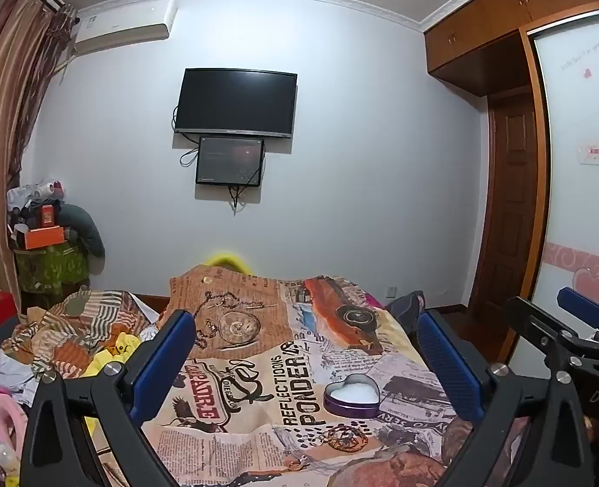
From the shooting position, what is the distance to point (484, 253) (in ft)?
6.089

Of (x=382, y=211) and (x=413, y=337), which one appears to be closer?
(x=413, y=337)

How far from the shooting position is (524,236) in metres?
1.426

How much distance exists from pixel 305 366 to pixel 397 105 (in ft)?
5.931

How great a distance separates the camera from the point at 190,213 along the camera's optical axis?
1.531 metres

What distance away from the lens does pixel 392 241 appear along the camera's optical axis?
1829mm

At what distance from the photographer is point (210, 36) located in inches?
51.30

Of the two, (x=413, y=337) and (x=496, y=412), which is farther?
(x=413, y=337)

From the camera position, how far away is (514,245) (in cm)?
153.3

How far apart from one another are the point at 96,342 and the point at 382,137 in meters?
1.952

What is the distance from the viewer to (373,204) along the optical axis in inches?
68.57

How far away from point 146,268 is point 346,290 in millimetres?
1293

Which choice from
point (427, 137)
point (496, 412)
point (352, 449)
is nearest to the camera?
point (496, 412)

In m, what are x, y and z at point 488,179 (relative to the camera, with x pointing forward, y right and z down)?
(1.802, 1.604, -0.533)

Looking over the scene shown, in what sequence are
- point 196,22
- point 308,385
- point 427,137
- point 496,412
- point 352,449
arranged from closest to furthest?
point 496,412 < point 352,449 < point 308,385 < point 196,22 < point 427,137

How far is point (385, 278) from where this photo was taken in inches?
74.24

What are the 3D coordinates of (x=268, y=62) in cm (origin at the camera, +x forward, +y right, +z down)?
(142.2, -20.6, -116.3)

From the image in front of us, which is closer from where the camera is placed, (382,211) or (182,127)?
(182,127)

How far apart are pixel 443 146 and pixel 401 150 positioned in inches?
16.42

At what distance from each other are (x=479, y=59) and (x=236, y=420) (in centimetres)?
216.8

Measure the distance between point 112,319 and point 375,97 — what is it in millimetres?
1987

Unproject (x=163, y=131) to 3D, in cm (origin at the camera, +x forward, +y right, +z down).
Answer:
(139.2, -85.2, -68.5)

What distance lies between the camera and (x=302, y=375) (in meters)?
0.478
